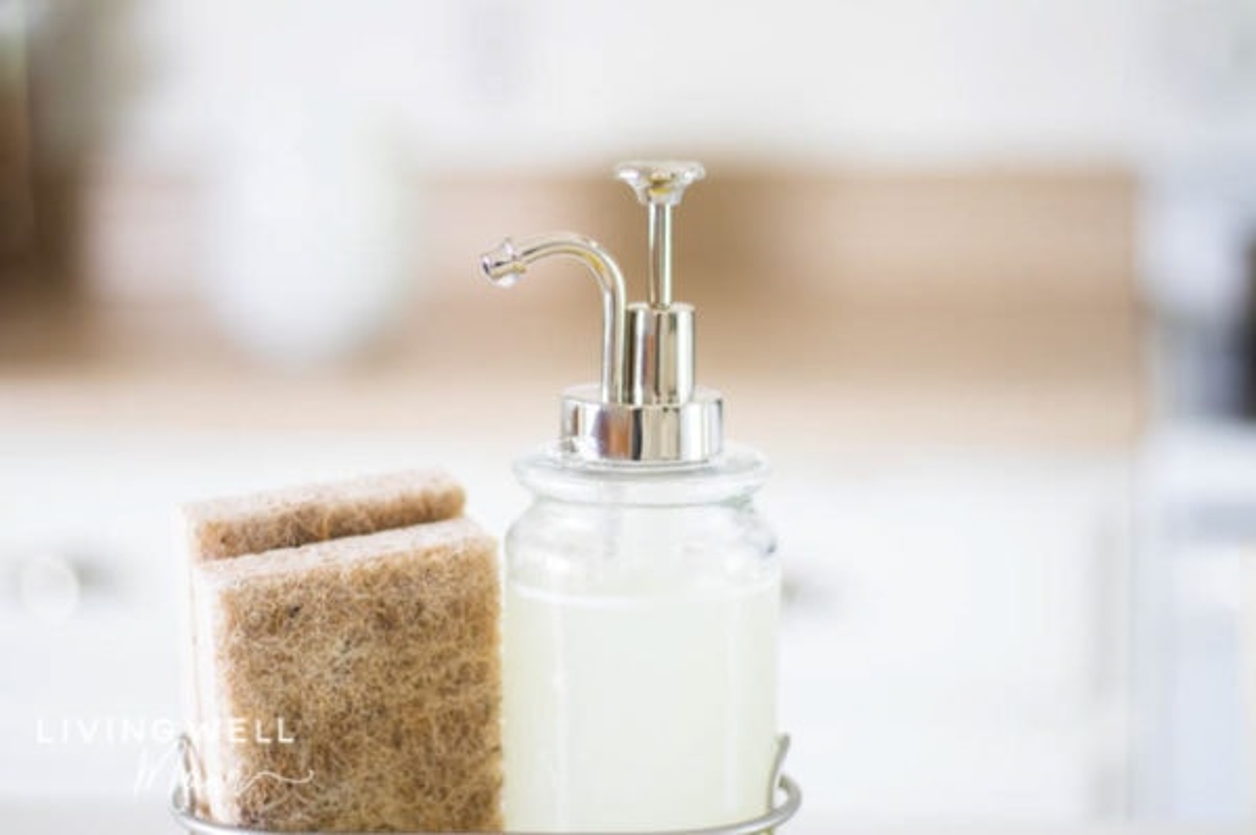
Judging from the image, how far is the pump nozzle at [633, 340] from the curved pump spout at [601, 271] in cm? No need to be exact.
2 centimetres

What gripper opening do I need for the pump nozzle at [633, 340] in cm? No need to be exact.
5 centimetres

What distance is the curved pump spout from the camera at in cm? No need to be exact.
67 centimetres

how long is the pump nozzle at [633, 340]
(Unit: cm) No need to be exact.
8 centimetres

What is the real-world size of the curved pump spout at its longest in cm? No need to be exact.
5 centimetres

